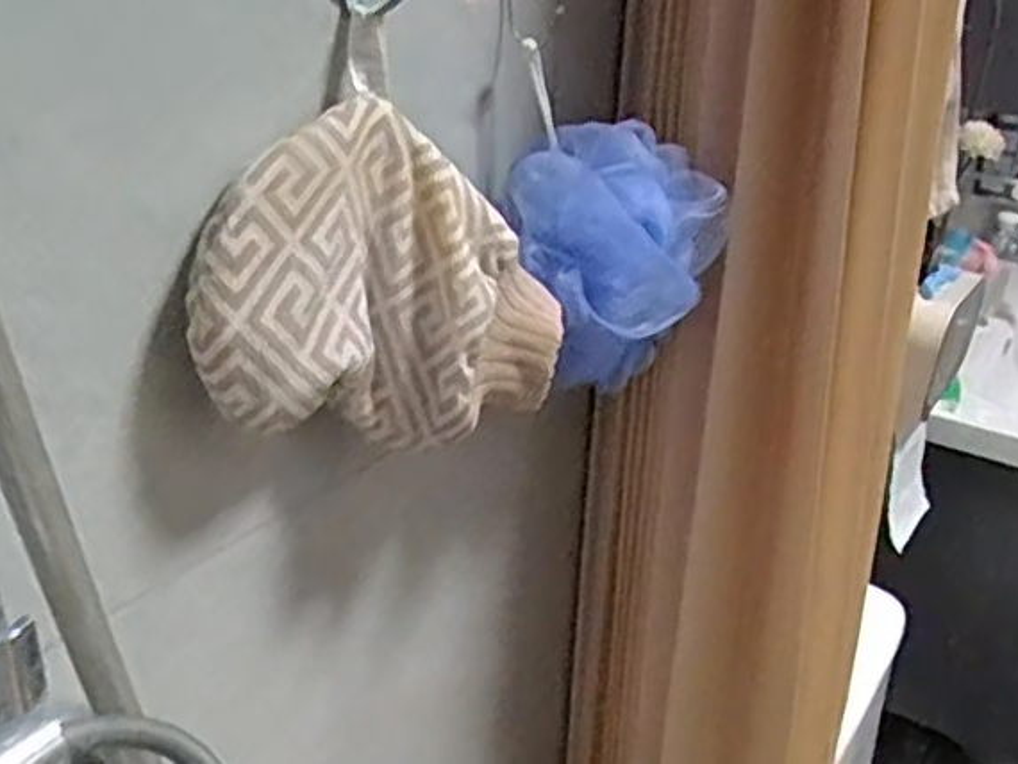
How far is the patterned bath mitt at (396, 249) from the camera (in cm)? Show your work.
Edge pixels: (184, 306), (559, 306)
Physical size ~ 15.0 cm
Size in pixels = 559 - 184 = 375 px
Focal length ~ 1070 px
Distance from the camera = focal length * physical size / size in pixels = 1070 * 15.0 / 375 = 42.8 cm
